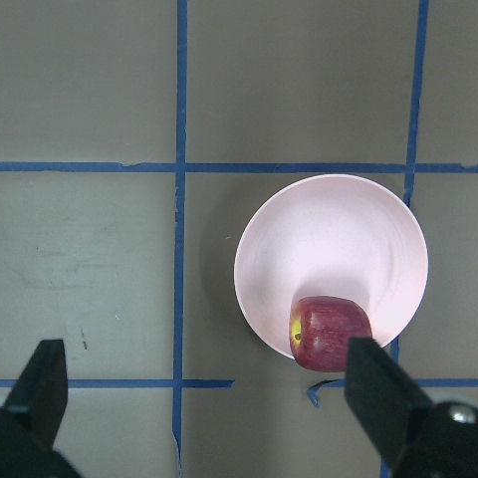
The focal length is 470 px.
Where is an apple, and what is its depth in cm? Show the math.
Position in the image: (329, 333)
Edge pixels: (290, 334), (371, 334)
Size in pixels = 371 − 290 = 81 px
True size ≈ 7.5 cm
Distance = focal length × true size ÷ size in pixels = 470 × 7.5 ÷ 81 = 43.5 cm
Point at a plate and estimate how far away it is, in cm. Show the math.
Position in the image: (333, 240)
Edge pixels: (234, 276), (426, 249)
Size in pixels = √((426 − 234)² + (276 − 249)²) = 194 px
True size ≈ 19.7 cm
Distance = focal length × true size ÷ size in pixels = 470 × 19.7 ÷ 194 = 47.7 cm
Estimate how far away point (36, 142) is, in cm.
47.8
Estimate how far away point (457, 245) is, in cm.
49.8
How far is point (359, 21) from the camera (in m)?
0.464
